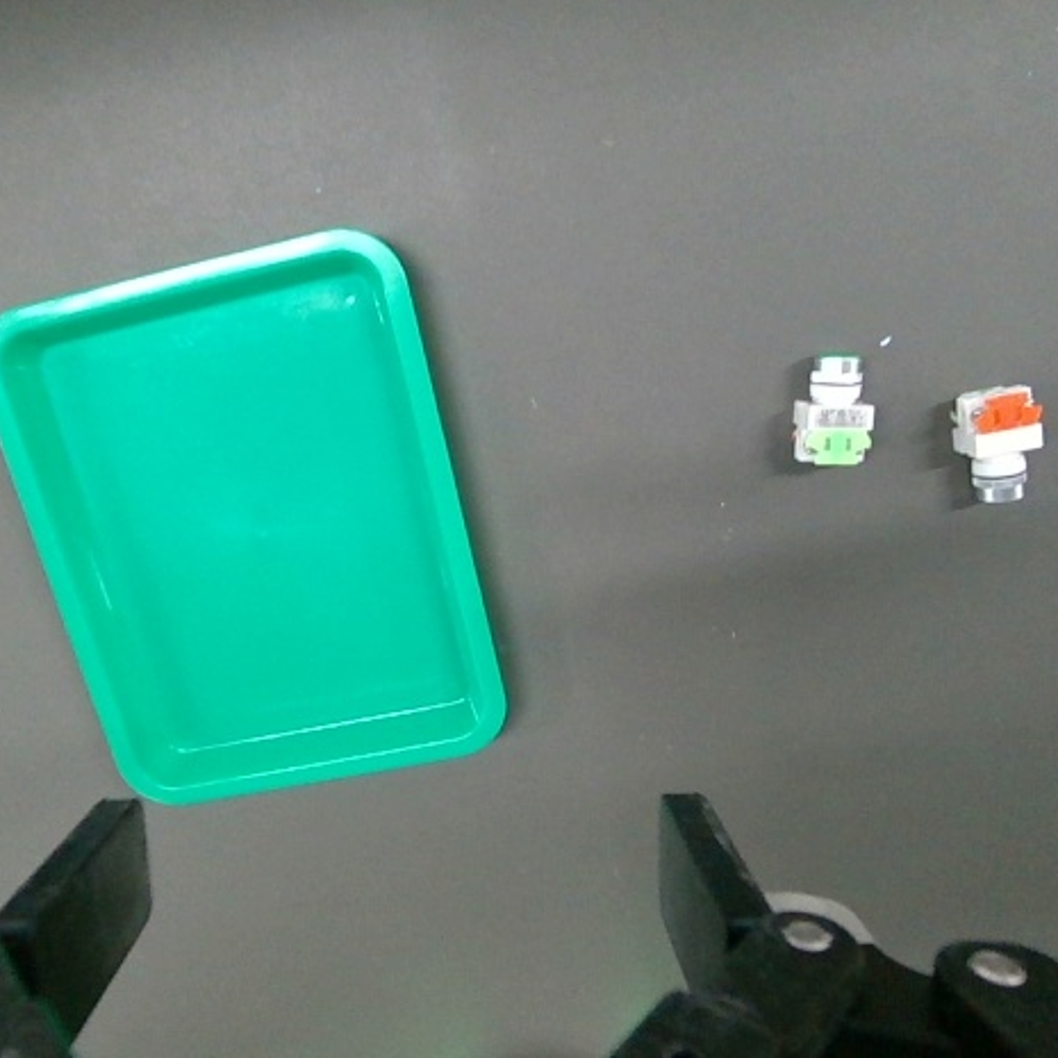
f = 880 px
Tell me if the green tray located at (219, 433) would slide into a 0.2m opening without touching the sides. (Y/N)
N.
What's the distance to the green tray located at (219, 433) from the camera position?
It's roughly 21.6in from the lens.
